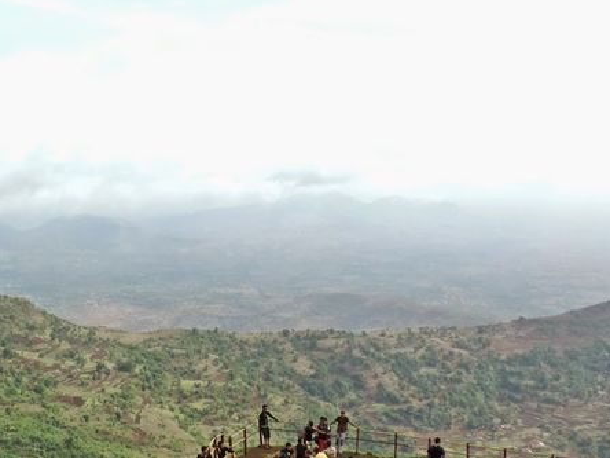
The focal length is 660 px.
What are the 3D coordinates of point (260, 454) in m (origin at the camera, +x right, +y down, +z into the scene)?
(-2.25, 10.18, 29.92)

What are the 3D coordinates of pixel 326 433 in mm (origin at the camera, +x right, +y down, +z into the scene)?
(605, 8447, 27865)

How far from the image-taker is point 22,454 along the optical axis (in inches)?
2480

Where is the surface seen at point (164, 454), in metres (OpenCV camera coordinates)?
(-16.84, 26.46, 75.40)

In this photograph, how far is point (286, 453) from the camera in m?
23.8

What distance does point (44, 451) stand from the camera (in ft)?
213

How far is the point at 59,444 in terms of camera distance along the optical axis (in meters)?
67.7

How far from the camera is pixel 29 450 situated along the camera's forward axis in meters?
64.5

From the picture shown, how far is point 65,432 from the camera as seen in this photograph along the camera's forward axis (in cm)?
7187

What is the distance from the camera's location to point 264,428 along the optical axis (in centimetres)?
2984

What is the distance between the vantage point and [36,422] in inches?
2837

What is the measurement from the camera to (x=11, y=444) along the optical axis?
6445cm
